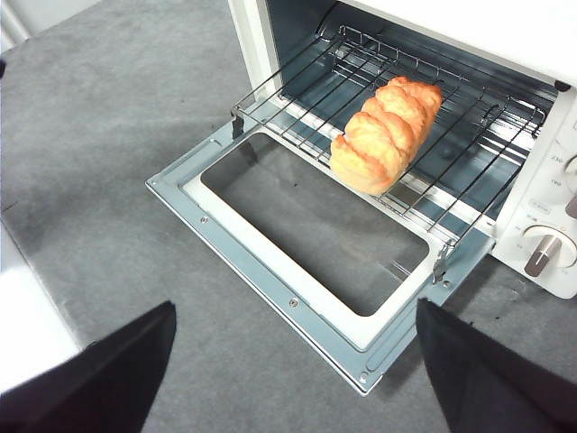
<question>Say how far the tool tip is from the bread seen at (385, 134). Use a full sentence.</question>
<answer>The bread seen at (385, 134) sits 21.3 centimetres from the gripper's fingertips.</answer>
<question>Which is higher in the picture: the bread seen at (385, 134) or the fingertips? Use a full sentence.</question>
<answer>The bread seen at (385, 134) is higher in the picture.</answer>
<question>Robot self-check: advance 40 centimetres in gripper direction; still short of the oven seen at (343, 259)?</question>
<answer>no</answer>
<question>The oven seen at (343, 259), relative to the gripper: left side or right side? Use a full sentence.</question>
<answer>Relative to my fingers, the oven seen at (343, 259) is on my right.</answer>
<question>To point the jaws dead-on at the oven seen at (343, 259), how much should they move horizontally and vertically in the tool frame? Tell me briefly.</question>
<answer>You'd move 4.6 centimetres to the right and 10.7 centimetres down.</answer>
